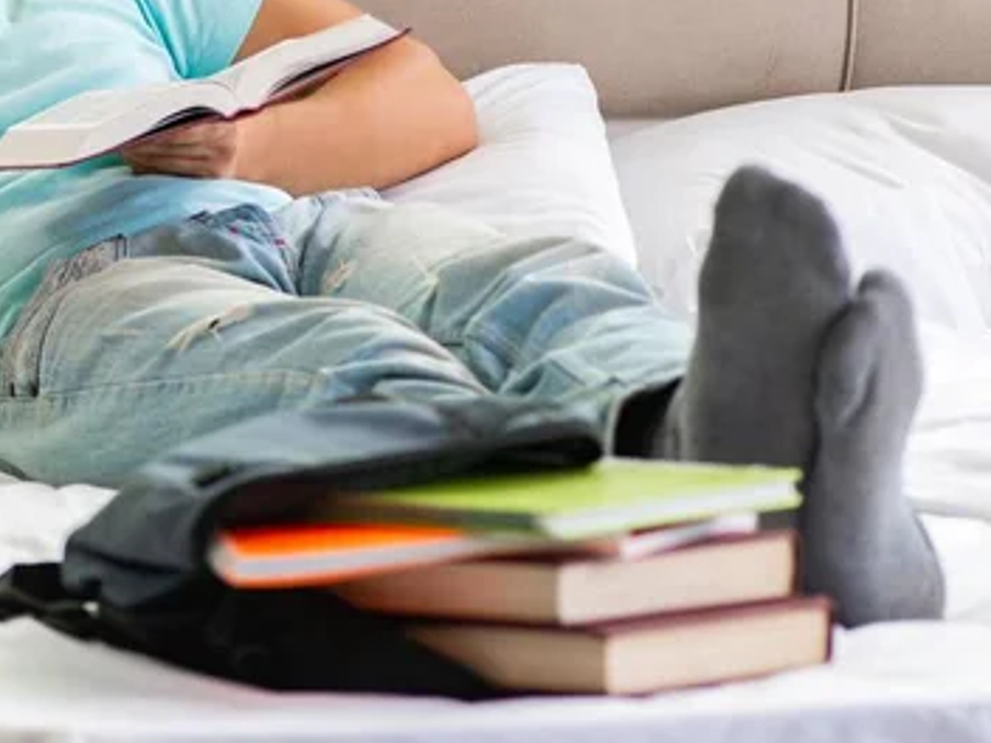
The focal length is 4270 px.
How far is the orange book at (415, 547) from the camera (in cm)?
197.4
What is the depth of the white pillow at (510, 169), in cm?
287.4
